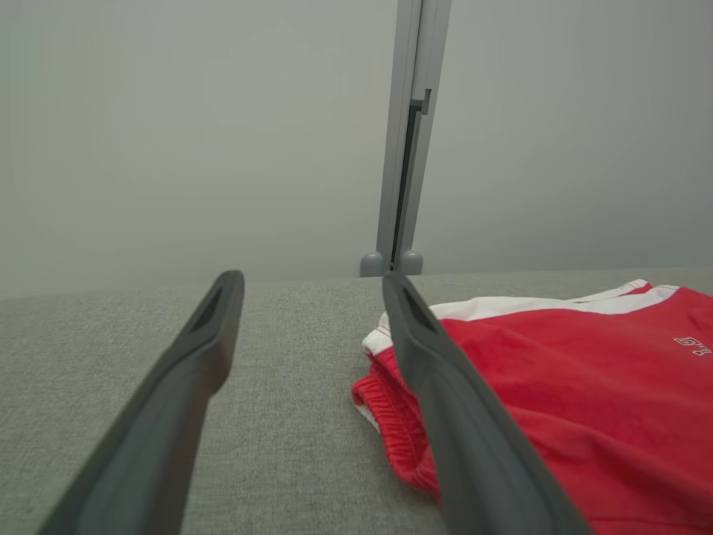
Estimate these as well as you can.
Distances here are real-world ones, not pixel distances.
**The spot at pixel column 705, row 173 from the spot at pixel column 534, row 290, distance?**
approx. 55.3 cm

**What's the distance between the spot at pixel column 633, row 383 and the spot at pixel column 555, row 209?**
approx. 49.3 cm

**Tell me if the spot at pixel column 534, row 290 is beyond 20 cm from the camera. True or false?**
true

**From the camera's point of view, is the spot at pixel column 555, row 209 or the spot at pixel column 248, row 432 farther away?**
the spot at pixel column 555, row 209

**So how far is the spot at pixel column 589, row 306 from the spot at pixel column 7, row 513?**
approx. 38.9 cm

